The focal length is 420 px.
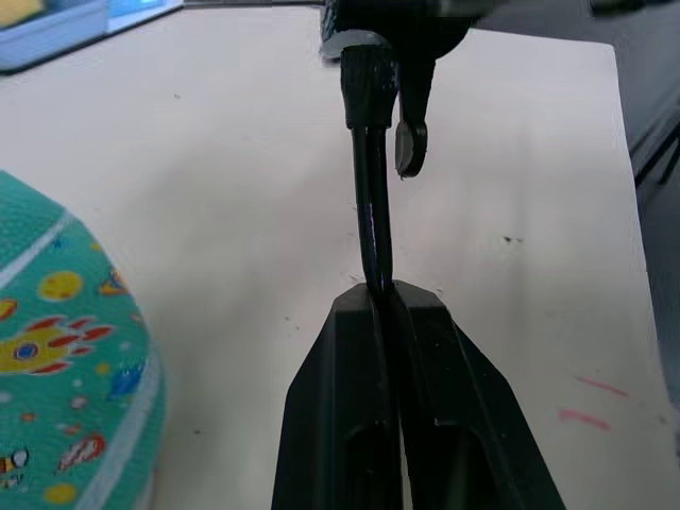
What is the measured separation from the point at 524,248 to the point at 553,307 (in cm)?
4.6

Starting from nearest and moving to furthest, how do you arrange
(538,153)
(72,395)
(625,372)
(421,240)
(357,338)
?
1. (357,338)
2. (72,395)
3. (625,372)
4. (421,240)
5. (538,153)

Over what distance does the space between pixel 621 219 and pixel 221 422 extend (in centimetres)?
26.9

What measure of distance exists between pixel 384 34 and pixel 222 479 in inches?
6.51

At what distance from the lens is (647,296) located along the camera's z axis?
0.743 ft

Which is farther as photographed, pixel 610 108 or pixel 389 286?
pixel 610 108

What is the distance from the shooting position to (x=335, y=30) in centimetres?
8.9

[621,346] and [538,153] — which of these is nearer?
[621,346]

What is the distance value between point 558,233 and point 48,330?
0.268 meters

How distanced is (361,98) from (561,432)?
6.52 inches

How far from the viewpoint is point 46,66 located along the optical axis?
18.49 inches

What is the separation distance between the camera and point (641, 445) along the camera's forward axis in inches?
6.78

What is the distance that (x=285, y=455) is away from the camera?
0.061m

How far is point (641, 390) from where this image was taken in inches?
7.43

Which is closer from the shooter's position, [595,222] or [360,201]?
[360,201]

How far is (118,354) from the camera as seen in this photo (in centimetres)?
13.9

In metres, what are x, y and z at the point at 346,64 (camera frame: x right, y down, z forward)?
(0.002, -0.041, 0.091)

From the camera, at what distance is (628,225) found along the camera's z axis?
267 millimetres

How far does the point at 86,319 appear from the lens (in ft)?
0.446

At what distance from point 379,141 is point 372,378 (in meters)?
0.055

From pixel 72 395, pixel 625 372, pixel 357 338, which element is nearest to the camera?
pixel 357 338

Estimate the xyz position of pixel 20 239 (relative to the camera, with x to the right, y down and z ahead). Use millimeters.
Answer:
(-100, -4, 131)

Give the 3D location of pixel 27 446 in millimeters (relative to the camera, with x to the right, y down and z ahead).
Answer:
(-84, 52, 112)
